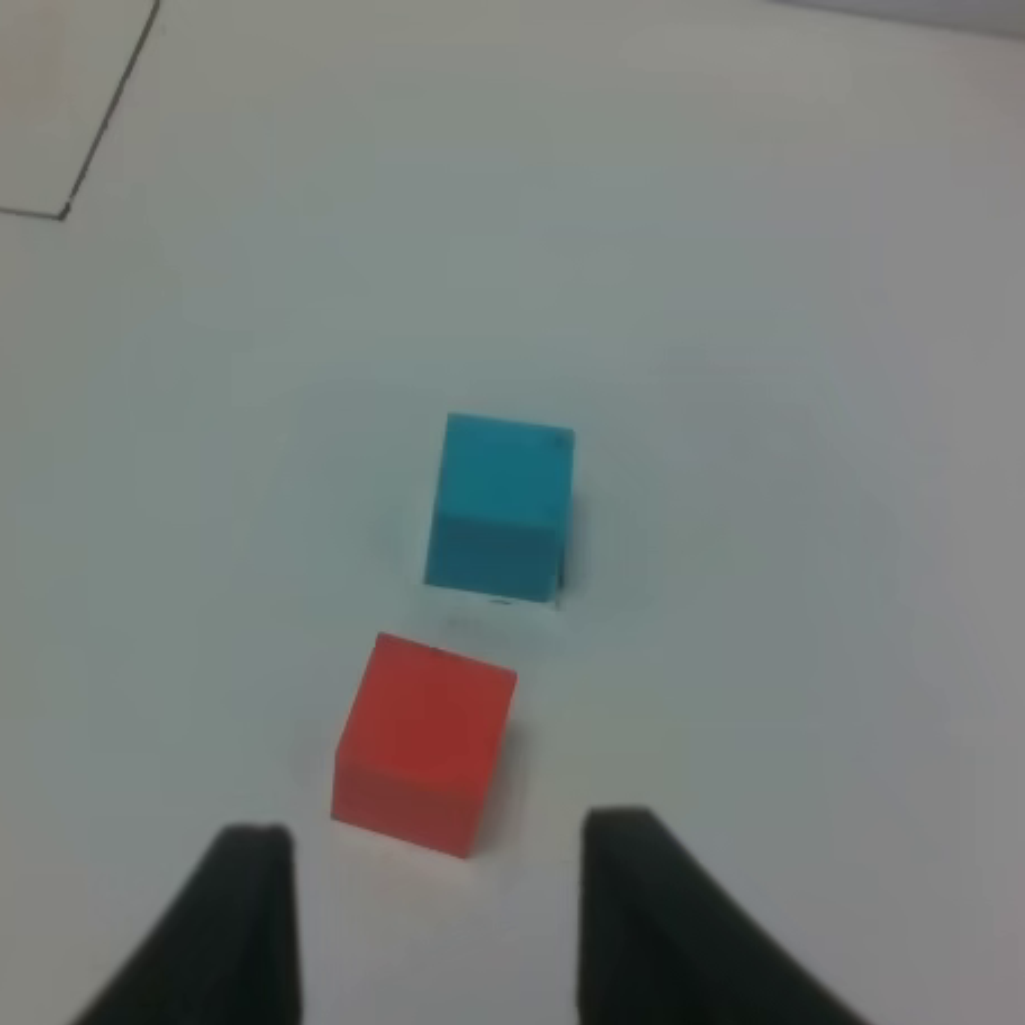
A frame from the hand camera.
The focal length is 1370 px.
[request] narrower than 4 inches, the red cube at <423, 745>? True or false?
[reply] True.
[request] what depth is the red cube at <423, 745> at
I need it in inches.
[reply] ~14 inches.
[request] Test: the cyan-blue cube at <500, 506> width greater than 0.78 inches? True or false?
[reply] True.
